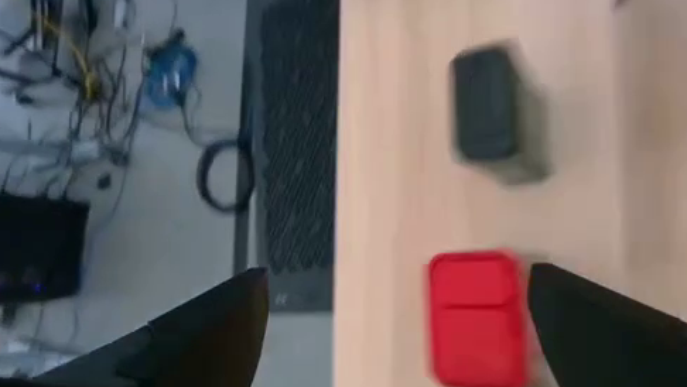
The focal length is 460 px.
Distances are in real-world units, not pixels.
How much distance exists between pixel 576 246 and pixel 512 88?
10.8cm

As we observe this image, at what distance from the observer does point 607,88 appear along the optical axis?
0.263 meters

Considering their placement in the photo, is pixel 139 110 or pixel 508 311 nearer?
pixel 508 311

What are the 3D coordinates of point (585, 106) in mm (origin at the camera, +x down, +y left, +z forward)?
(-52, -145, 268)

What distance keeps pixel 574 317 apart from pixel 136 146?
219.3 cm

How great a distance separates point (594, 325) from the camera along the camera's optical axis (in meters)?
0.079

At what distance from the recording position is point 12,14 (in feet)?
7.940

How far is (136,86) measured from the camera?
6.873 feet

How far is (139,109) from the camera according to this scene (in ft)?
6.785

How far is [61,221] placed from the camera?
81.86 inches

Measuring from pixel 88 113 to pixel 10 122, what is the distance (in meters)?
0.710

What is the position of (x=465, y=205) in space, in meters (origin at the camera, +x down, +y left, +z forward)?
(0.008, -0.082, 0.303)

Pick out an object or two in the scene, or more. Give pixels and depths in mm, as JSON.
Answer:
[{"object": "red tin", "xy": [477, 318], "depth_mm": 209}]

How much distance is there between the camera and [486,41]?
0.308 metres

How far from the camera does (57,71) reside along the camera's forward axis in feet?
7.684

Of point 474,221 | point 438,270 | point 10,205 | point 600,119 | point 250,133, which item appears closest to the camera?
point 438,270

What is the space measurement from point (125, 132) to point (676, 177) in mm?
2165

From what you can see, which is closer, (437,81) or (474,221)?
(474,221)
